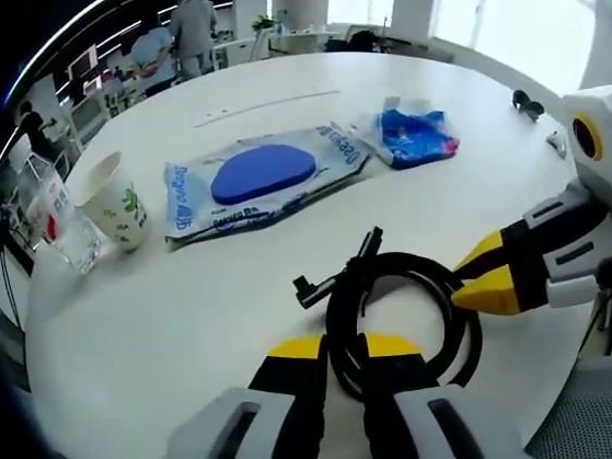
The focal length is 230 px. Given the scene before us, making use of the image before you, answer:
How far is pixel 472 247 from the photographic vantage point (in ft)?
0.558

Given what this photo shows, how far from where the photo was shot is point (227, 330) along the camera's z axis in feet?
0.472

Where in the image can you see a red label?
(50, 222)

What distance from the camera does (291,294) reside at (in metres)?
0.159

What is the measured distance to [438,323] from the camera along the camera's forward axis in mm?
134

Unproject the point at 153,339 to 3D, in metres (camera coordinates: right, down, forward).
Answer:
(-0.123, 0.083, 0.138)

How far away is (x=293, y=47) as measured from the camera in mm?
2642

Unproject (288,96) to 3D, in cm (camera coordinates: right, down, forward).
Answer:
(-4.1, -25.9, 40.3)

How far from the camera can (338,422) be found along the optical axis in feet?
0.334

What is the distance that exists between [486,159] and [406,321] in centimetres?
29.3

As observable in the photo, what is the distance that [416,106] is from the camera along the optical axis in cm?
26.5

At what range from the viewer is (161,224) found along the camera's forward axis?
211mm

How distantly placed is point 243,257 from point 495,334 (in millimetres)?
209

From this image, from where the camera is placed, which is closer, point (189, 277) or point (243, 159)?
point (189, 277)

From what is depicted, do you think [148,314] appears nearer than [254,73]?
Yes

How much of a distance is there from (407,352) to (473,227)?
172mm

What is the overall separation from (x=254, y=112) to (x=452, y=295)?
391 millimetres

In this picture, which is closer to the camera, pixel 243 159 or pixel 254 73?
pixel 243 159
